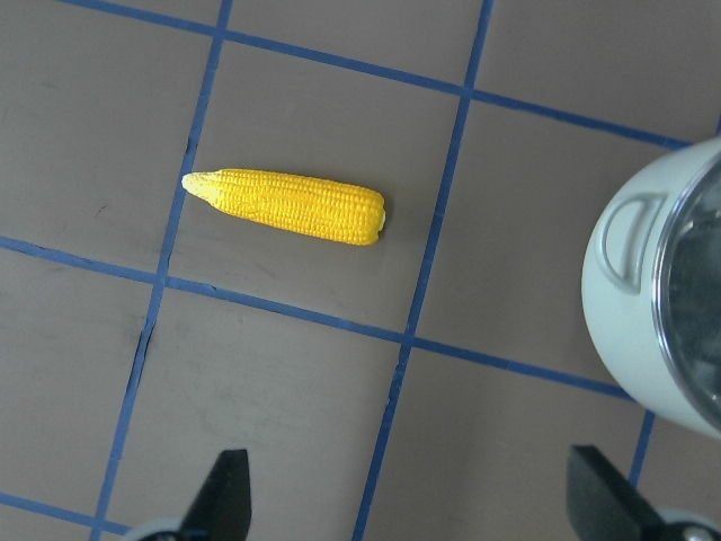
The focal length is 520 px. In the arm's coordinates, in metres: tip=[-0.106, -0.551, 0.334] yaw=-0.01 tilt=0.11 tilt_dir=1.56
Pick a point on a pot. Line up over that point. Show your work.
Pot: at (651, 264)
Where the gripper would land: (377, 336)
Error right in the image ≈ 0.188 m
Error up in the image ≈ 0.063 m
Image right, in the arm's axes = (cos(yaw), sin(yaw)) = (cos(-0.01), sin(-0.01)) = (1.000, -0.010)
Image up, in the arm's axes = (-sin(yaw), cos(yaw)) = (0.010, 1.000)
Move = error right × image right + error up × image up = 0.188 × (1.000, -0.010) + 0.063 × (0.010, 1.000) = (0.189, 0.061) m
Goal = tip + move = (-0.106, -0.551) + (0.189, 0.061) = (0.083, -0.490) m
Distance to move = √(0.189² + 0.061²) = 0.199 m
Lined up already (within 0.02 m)? 0.199 ≥ 0.02, so no
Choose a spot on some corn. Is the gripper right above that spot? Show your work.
Corn: at (306, 205)
Where the gripper would land: (377, 336)
Error right in the image ≈ -0.060 m
Error up in the image ≈ 0.117 m
Image right, in the arm's axes = (cos(yaw), sin(yaw)) = (cos(-0.01), sin(-0.01)) = (1.000, -0.010)
Image up, in the arm's axes = (-sin(yaw), cos(yaw)) = (0.010, 1.000)
Move = error right × image right + error up × image up = -0.060 × (1.000, -0.010) + 0.117 × (0.010, 1.000) = (-0.059, 0.118) m
Goal = tip + move = (-0.106, -0.551) + (-0.059, 0.118) = (-0.165, -0.433) m
Distance to move = √((-0.059)² + 0.118²) = 0.132 m
Lined up (within 0.02 m)? 0.132 ≥ 0.02, so no
